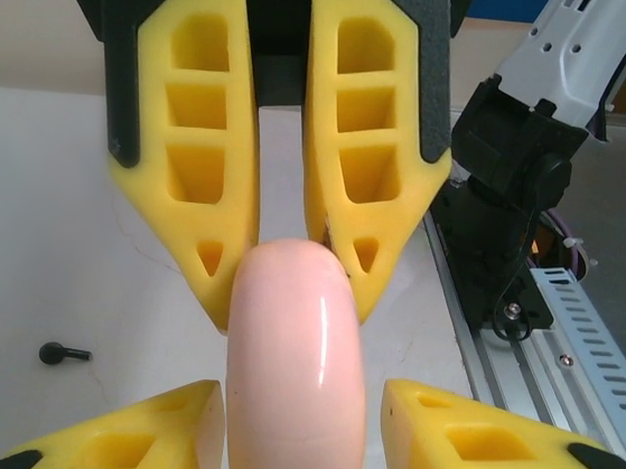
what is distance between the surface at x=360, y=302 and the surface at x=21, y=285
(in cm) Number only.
35.3
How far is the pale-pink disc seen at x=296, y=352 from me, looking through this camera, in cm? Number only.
6.5
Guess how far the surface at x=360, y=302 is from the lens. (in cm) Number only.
8.2
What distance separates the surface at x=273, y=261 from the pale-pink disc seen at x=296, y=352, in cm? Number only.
1.5
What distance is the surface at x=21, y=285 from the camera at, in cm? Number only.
33.9
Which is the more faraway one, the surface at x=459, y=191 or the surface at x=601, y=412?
surface at x=459, y=191
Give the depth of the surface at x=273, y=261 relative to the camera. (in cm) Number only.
7.1
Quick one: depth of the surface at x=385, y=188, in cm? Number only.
8.8
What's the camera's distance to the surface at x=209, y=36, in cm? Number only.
8.3
